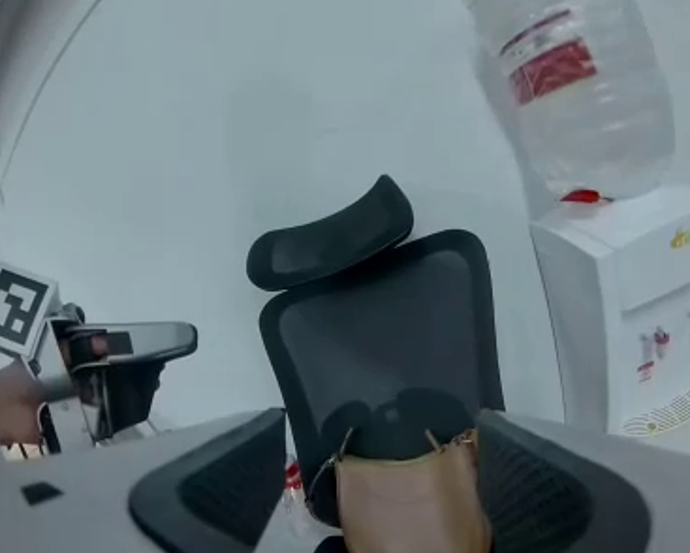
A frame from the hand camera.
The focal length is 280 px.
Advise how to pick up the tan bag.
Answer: Lift it gently by its strap, keeping it upright so nothing falls out.
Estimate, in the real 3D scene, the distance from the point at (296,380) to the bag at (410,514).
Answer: approximately 358 mm
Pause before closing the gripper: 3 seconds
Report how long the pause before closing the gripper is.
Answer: 3 seconds
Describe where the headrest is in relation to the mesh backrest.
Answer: The headrest is just above the top of the mesh backrest.
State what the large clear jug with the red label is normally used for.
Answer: Holding drinking water
